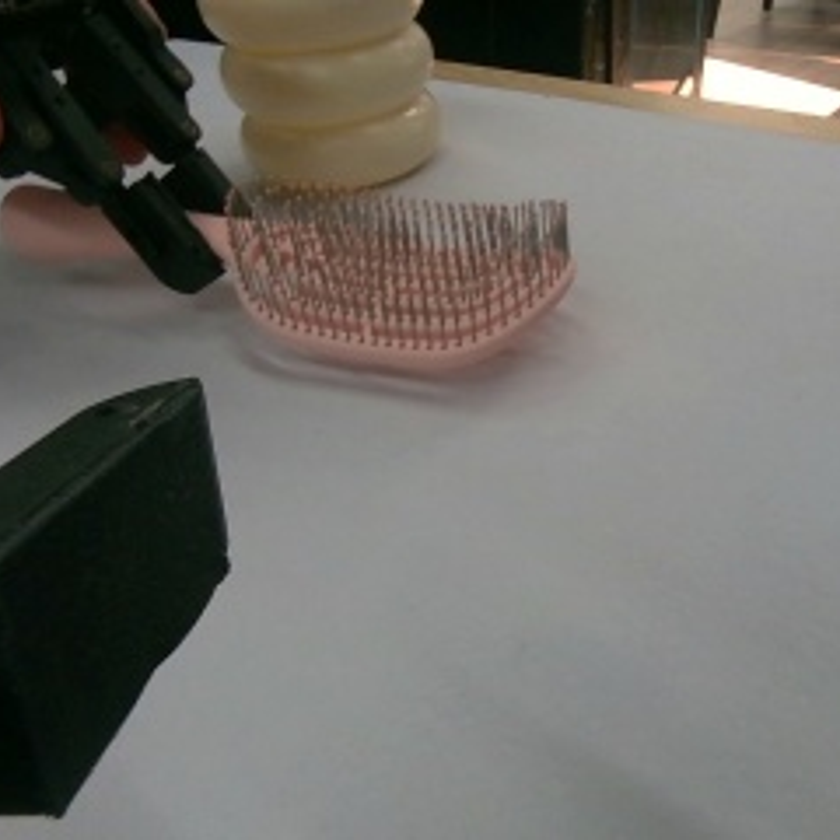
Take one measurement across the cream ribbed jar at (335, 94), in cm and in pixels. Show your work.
Real size ≈ 9.4 cm
Endpoints: (229, 94), (428, 94)
Size in pixels = 428 - 229 = 199 px
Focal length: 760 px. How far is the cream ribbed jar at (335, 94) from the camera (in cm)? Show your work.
Distance from the camera = focal length * real size / size in pixels = 760 * 9.4 / 199 = 35.9 cm
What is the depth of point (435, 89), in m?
0.515
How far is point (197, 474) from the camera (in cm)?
8.3
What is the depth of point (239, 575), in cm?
19.3
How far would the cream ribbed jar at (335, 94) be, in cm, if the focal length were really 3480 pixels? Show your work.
Distance from the camera = focal length * real size / size in pixels = 3480 * 9.4 / 199 = 164.4 cm
